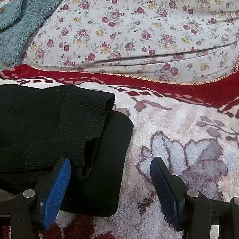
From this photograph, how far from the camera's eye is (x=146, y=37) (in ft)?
1.444

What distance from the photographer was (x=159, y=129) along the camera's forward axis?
236 mm

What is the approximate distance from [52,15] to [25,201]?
1.993ft

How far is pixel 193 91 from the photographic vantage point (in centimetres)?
42.1

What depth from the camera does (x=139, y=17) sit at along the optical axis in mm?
452

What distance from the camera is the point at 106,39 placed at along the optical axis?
1.484ft

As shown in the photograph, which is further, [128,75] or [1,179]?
[128,75]

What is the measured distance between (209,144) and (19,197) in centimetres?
23.6

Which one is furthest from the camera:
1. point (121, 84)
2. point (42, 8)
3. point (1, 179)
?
point (42, 8)

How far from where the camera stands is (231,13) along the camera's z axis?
0.399 metres

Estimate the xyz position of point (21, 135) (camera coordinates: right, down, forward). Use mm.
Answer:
(-101, 17, 150)

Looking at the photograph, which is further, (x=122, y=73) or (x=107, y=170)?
(x=122, y=73)

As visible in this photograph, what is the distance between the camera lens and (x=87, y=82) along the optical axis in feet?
1.169

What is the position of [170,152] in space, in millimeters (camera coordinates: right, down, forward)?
(65, 42, 201)

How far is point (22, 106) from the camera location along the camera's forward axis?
0.590 ft

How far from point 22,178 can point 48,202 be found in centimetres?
7.1

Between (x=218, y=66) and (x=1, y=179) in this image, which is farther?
(x=218, y=66)

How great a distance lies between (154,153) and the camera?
19.7 centimetres

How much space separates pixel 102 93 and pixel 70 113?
0.041 meters

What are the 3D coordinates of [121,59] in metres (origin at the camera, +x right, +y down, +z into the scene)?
(0.006, -0.173, 0.456)

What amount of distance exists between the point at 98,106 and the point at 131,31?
37.5 centimetres

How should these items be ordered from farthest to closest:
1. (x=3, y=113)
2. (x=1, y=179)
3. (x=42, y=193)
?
(x=3, y=113)
(x=1, y=179)
(x=42, y=193)

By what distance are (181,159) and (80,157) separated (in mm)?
129
